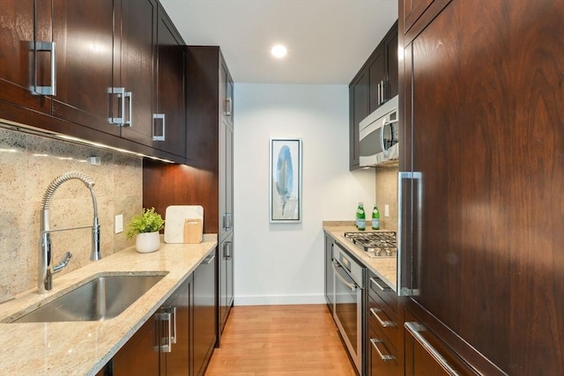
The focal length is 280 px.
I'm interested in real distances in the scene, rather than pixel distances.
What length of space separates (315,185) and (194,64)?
177 cm

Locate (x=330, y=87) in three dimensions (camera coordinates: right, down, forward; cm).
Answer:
(56, -118, 331)

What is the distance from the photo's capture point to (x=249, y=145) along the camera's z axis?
10.6 feet

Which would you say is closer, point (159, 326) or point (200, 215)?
point (159, 326)

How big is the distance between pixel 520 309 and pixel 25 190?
1758 mm

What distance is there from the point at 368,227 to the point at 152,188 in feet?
7.48

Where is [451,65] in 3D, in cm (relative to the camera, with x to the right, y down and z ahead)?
(49, -35, 81)

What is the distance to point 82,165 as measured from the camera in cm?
161

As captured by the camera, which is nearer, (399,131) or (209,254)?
(399,131)

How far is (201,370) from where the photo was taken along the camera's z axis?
1.89 meters

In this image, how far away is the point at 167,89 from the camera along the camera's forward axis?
76.7 inches

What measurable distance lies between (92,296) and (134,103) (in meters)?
1.00

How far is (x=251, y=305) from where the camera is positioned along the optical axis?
3.21 metres

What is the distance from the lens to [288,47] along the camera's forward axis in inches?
94.1

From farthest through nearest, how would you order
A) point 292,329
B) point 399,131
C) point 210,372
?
1. point 292,329
2. point 210,372
3. point 399,131

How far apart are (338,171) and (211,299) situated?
1.96 metres

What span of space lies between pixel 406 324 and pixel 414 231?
358mm

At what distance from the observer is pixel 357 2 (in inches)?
70.7

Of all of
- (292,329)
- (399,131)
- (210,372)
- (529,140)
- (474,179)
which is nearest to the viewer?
(529,140)

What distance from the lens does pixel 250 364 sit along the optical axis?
2162 millimetres

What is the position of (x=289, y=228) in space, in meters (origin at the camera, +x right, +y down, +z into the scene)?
(0.09, 0.47, 3.28)

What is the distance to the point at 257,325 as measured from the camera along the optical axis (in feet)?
9.07

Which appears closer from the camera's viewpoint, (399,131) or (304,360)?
(399,131)
